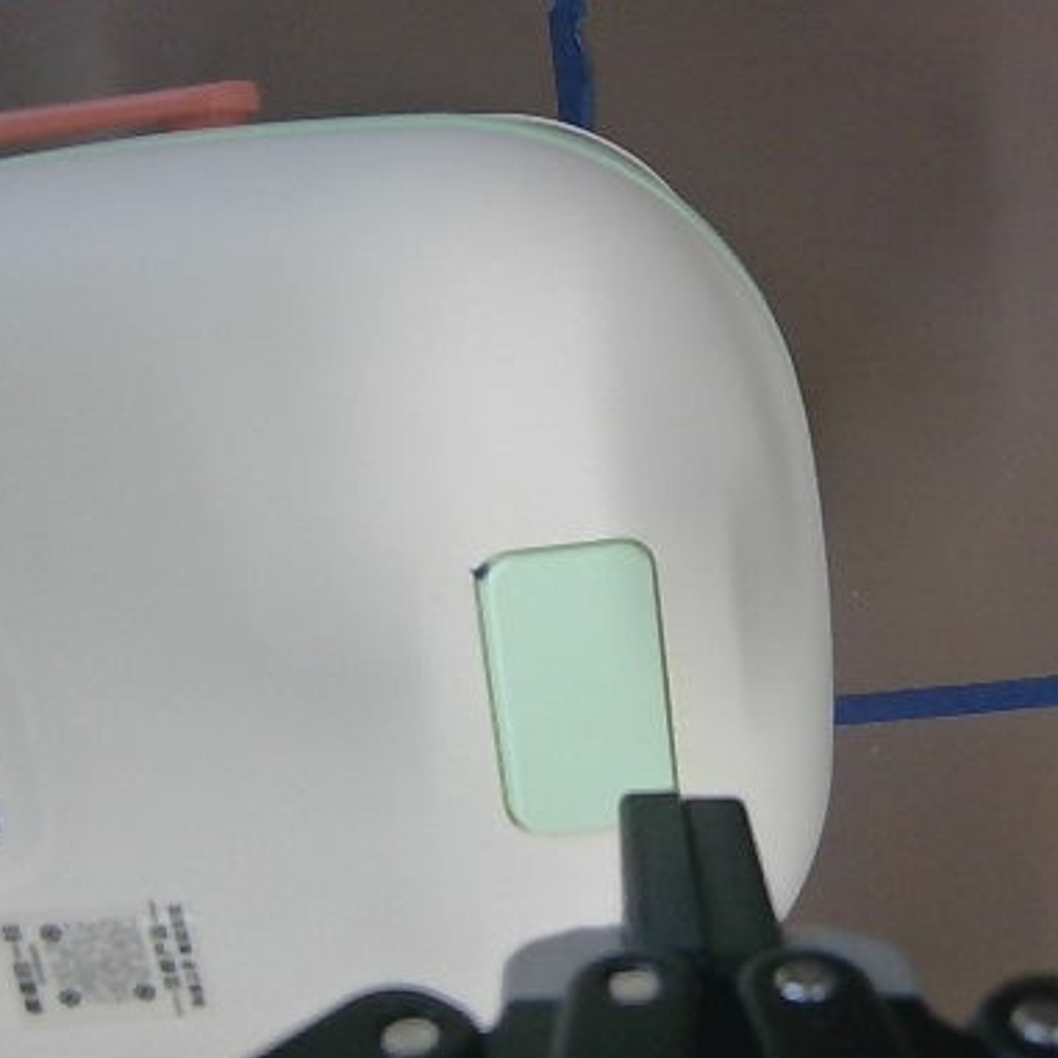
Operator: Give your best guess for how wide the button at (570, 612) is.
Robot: 1 inch.
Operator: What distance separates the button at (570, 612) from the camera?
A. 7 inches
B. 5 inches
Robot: A.
